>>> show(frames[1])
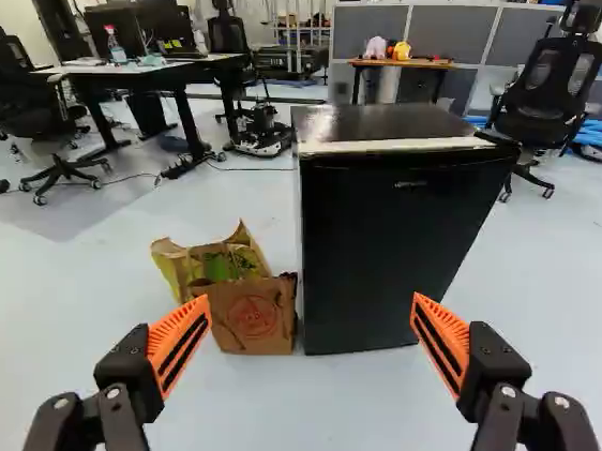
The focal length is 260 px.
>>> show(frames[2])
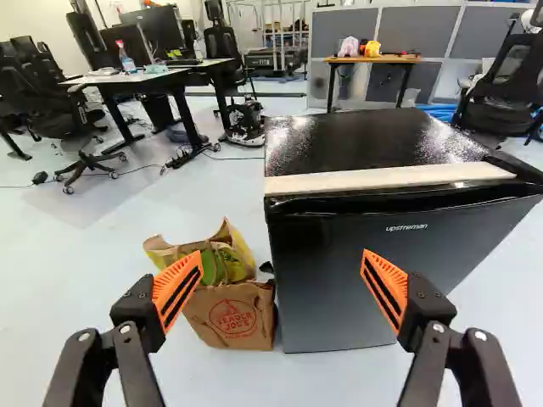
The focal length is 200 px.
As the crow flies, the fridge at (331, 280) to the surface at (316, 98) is 133 inches.
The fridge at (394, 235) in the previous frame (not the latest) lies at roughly 24 inches from the camera.
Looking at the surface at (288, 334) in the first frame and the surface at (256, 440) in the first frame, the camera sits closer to the surface at (256, 440) in the first frame.
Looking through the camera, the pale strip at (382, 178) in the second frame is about 13 inches away.
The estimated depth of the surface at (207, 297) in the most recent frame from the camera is 28 inches.
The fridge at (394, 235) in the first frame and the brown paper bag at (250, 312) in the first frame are 23 inches apart.
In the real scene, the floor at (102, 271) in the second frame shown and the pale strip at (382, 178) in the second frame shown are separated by 59 inches, point to point.
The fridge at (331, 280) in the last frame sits 17 inches from the camera.
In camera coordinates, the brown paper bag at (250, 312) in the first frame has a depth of 36 inches.
